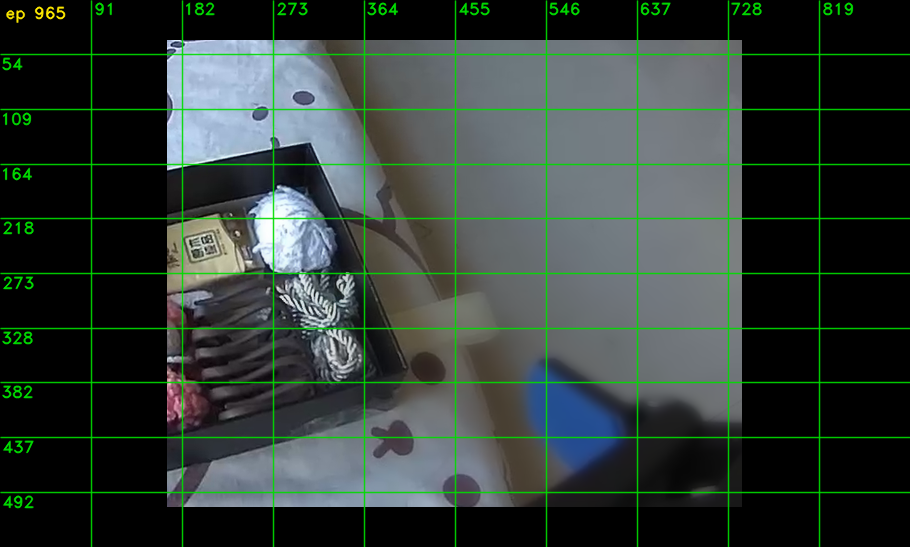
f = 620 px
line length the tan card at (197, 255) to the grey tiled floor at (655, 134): 28.6 inches
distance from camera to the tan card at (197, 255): 15.2 inches
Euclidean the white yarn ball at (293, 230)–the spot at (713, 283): 22.8 inches
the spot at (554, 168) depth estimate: 31.7 inches
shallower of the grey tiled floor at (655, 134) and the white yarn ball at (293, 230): the white yarn ball
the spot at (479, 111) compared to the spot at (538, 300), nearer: the spot at (538, 300)
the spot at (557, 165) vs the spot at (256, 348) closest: the spot at (256, 348)
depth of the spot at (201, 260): 15.1 inches
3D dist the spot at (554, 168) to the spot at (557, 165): 0.3 inches
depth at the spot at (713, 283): 29.7 inches
